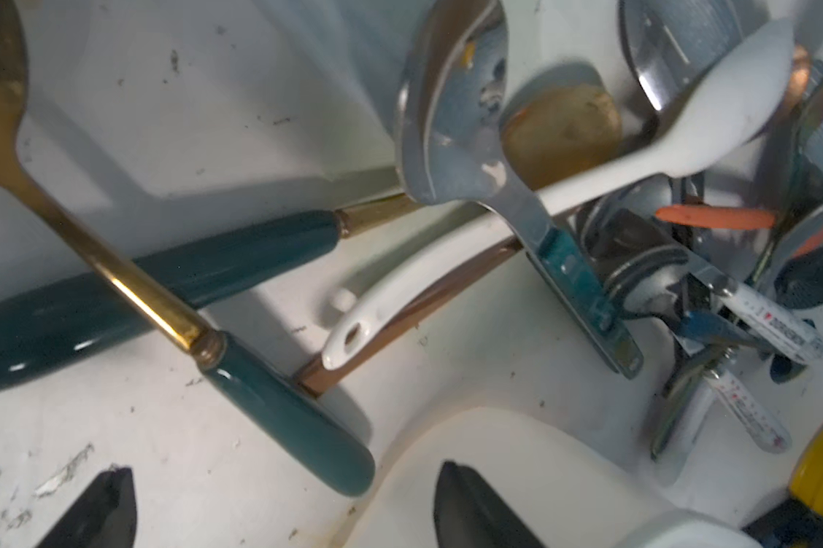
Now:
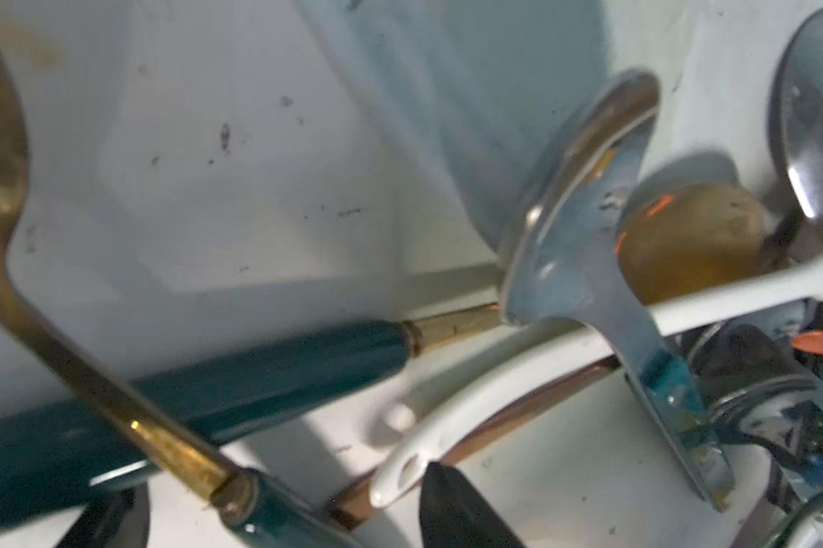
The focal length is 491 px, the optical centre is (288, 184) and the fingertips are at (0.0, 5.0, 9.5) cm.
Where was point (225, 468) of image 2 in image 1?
[200, 326]
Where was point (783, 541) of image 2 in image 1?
[684, 399]
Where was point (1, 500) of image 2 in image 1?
[21, 358]
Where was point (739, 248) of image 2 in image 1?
[606, 141]
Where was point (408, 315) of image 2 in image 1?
[339, 206]
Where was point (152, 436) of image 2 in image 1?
[140, 300]
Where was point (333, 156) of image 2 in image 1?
[263, 74]
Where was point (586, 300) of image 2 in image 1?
[482, 185]
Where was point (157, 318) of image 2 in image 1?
[135, 213]
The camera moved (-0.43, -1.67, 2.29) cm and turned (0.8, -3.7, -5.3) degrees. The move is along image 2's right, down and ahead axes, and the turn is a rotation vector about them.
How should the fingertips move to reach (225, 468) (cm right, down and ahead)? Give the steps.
In image 1: (200, 326)
Lens distortion: small
Corrected for the turn = (200, 326) rotated by (-0.8, 3.7, 5.3) degrees = (219, 325)
Shift in y = 325 - 468 = -143 px
Pixels from centre = 325 - 184 = 141 px
Depth = (focal length * move down - pixels from centre * move ahead) / shift = (491 * (-1.67) - 141 * 2.29) / (-143) = (-819.97 - 322.89) / (-143) = -1142.86 / (-143) = 8.0 cm
Right of the camera: about -1.0 cm
Down from the camera: about 4.3 cm
Offset = (right, down, depth) - fingertips = (-1.0, 4.3, 8.0) - (0.0, 5.0, 9.5) = (-1.0, -0.7, -1.5) cm
Would closing now pinch that exact spot? maybe
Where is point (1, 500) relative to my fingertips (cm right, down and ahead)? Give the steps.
In image 1: (21, 358)
Lens distortion: small
Corrected for the turn = (21, 358) rotated by (-0.8, 3.7, 5.3) degrees = (45, 337)
Shift in y = 337 - 500 = -163 px
Pixels from centre = 337 - 184 = 153 px
Depth = (focal length * move down - pixels from centre * move ahead) / shift = (491 * (-1.67) - 153 * 2.29) / (-163) = (-819.97 - 350.37) / (-163) = -1170.34 / (-163) = 7.2 cm
Right of the camera: about -4.2 cm
Down from the camera: about 4.3 cm
Offset = (right, down, depth) - fingertips = (-4.2, 4.3, 7.2) - (0.0, 5.0, 9.5) = (-4.2, -0.7, -2.3) cm
Would closing now pinch that exact spot? maybe
